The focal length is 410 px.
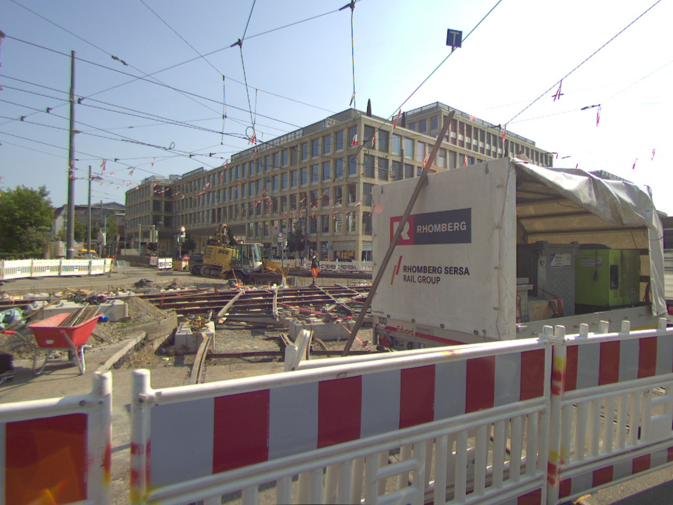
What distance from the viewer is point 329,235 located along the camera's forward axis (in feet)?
192

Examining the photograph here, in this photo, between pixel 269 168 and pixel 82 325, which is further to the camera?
pixel 269 168

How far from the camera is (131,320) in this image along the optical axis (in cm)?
829

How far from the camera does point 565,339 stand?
4631mm

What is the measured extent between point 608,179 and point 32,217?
60.3m

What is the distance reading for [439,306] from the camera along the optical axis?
462 centimetres

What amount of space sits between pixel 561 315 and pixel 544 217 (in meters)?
2.53

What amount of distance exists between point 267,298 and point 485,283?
38.6 ft

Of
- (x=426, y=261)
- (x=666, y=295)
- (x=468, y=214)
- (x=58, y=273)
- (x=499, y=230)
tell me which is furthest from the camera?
(x=58, y=273)

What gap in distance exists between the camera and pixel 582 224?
6.78 meters

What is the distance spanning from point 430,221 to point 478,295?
99cm

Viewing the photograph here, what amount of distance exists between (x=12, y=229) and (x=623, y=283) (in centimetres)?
6031

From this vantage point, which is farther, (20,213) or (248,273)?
(20,213)

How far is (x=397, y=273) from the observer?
5.16 meters

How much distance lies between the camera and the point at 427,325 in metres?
4.81

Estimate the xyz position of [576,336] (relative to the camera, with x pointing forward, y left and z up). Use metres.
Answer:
(4.77, -2.71, -0.91)

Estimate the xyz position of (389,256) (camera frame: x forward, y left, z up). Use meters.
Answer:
(5.25, -0.67, -0.04)

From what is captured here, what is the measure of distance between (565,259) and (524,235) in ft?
7.32

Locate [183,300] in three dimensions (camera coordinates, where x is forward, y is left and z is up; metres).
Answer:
(14.83, 5.57, -1.68)

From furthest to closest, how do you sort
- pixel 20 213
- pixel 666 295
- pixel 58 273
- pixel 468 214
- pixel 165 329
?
pixel 20 213
pixel 58 273
pixel 165 329
pixel 666 295
pixel 468 214

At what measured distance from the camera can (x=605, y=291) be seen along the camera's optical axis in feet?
18.4

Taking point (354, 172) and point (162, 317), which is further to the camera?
point (354, 172)

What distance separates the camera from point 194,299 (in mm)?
15054
